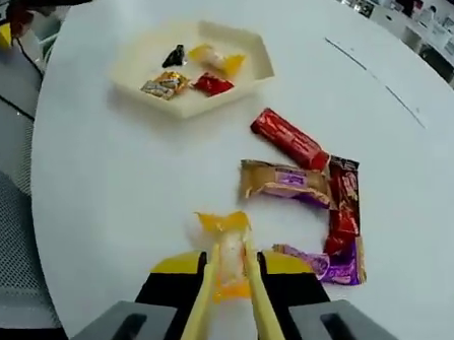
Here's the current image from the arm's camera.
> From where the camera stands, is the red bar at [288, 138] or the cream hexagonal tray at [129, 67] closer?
red bar
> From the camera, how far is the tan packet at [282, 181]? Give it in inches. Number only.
6.8
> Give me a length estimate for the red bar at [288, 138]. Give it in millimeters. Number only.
83
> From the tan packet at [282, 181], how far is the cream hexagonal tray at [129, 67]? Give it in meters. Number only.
0.239
